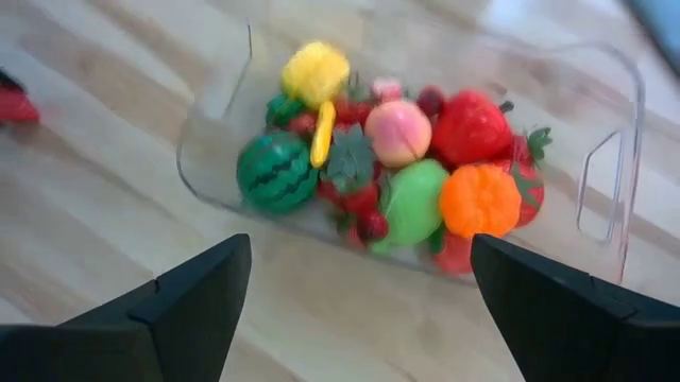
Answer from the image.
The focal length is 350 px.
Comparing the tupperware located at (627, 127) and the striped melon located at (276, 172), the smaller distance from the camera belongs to the striped melon.
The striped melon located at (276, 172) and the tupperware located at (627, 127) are 33 centimetres apart.
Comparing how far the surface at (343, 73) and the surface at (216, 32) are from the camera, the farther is the surface at (216, 32).
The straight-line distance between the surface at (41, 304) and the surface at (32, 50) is 23 centimetres.
